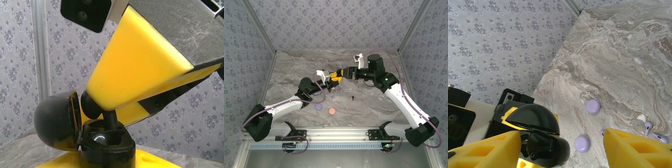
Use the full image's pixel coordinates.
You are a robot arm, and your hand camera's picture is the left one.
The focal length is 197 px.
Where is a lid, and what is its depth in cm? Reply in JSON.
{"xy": [54, 121], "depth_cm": 6.7}
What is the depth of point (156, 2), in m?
0.081
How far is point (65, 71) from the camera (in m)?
0.802
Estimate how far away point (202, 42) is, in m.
0.078
